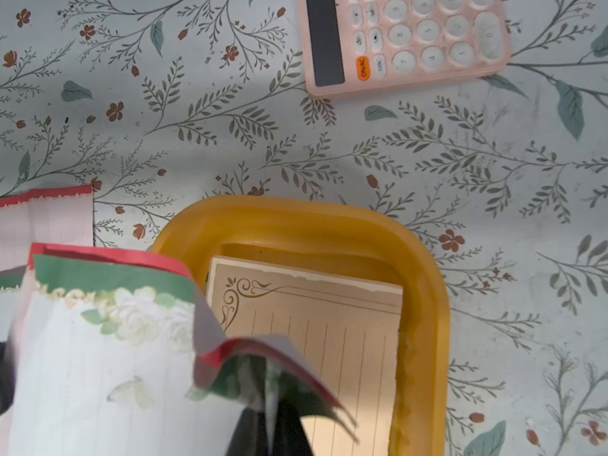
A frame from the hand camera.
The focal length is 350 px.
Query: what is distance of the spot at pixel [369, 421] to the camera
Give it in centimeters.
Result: 22.5 centimeters.
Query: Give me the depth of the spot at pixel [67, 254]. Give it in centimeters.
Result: 10.6 centimeters.
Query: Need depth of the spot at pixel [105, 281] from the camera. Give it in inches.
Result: 4.2 inches.
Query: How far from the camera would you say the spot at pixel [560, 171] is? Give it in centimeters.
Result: 25.3 centimeters.
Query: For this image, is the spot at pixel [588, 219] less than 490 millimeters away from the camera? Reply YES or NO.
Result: YES.
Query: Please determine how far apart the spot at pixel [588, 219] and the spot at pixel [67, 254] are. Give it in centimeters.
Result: 29.5 centimeters.
